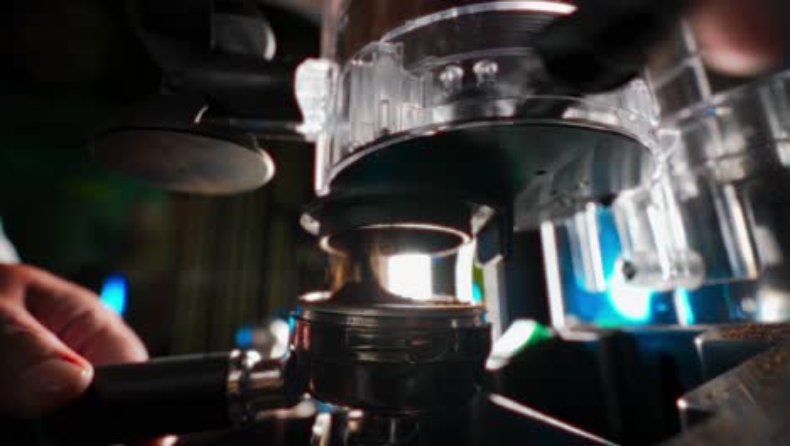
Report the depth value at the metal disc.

It's roughly 15 centimetres from the lens.

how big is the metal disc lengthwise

Estimated 6 centimetres.

